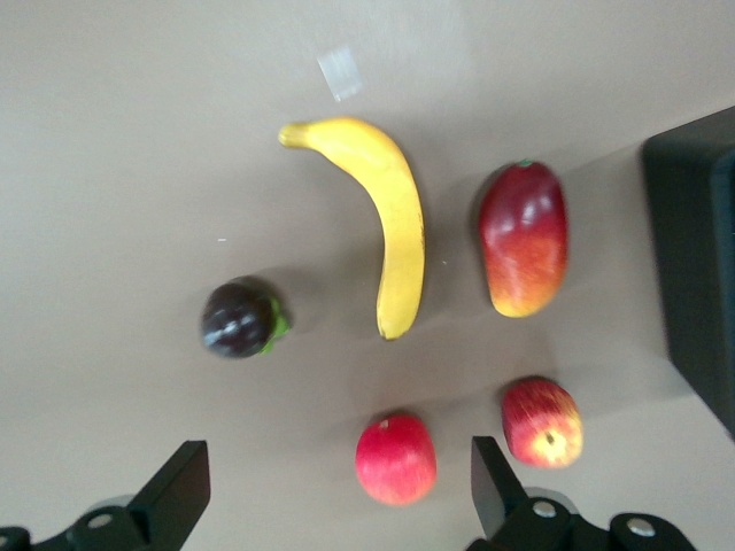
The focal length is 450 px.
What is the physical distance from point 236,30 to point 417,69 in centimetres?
13.0

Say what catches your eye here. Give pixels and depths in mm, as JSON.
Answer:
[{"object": "small dark fruit", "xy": [239, 320], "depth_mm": 347}, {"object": "round red fruit", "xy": [396, 460], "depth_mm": 387}, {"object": "yellow banana", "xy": [396, 219], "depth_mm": 329}]

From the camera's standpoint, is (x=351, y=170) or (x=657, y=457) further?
(x=657, y=457)

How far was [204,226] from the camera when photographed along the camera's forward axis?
36.5 cm

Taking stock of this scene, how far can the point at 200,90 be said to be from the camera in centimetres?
32.3

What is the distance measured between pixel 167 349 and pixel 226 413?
0.088 meters

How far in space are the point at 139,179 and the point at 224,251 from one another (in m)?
0.085

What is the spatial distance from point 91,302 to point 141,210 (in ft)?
0.345

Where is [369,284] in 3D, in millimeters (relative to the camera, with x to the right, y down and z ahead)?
(-2, 3, 385)

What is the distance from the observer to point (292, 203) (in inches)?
14.07

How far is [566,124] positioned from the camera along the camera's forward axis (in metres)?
0.331

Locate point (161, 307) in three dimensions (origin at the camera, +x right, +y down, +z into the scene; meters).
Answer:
(-0.187, 0.024, 0.396)

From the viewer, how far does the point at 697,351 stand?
348 millimetres

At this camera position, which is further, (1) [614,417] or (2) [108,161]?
(1) [614,417]

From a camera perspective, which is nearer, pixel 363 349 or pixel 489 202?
pixel 489 202

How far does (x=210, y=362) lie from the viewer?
1.375 ft

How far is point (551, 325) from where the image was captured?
0.400 meters

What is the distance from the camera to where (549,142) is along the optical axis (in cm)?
33.6
